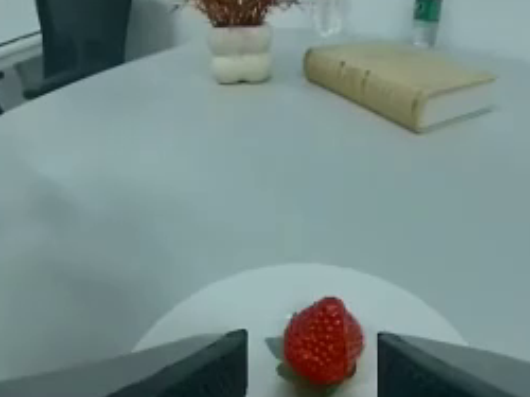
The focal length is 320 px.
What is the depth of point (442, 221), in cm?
20.5
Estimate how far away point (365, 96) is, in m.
0.363
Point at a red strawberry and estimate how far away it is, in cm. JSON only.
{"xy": [325, 340], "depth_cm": 11.3}
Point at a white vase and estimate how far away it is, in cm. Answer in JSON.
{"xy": [238, 37], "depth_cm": 40.9}
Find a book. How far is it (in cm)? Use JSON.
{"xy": [397, 88], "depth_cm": 32.3}
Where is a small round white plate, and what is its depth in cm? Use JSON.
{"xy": [189, 313], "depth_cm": 14.0}
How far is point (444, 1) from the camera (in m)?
0.676
